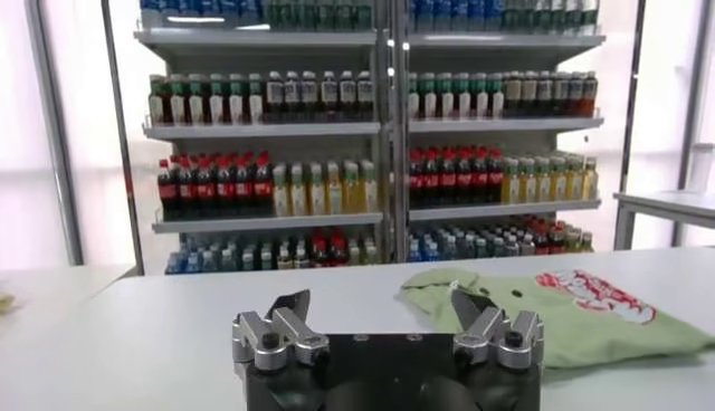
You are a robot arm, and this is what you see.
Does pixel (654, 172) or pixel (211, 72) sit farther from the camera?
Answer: Pixel (654, 172)
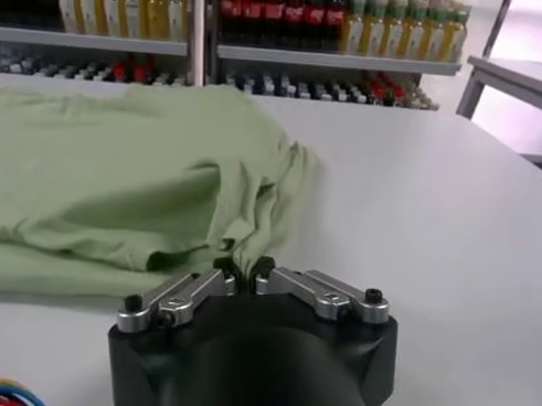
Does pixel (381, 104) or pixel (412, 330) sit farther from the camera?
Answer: Pixel (381, 104)
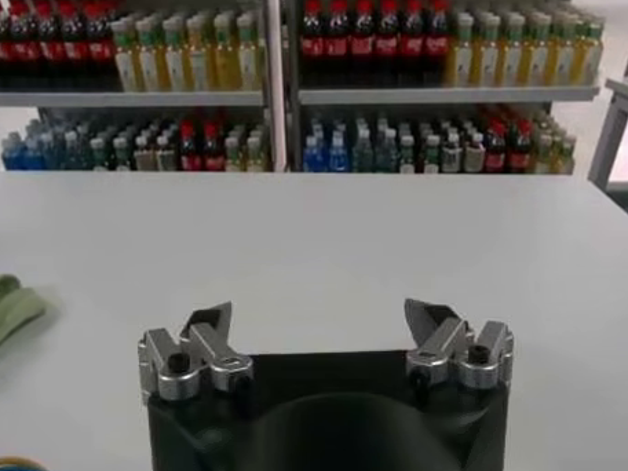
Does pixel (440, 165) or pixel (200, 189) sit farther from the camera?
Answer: Pixel (440, 165)
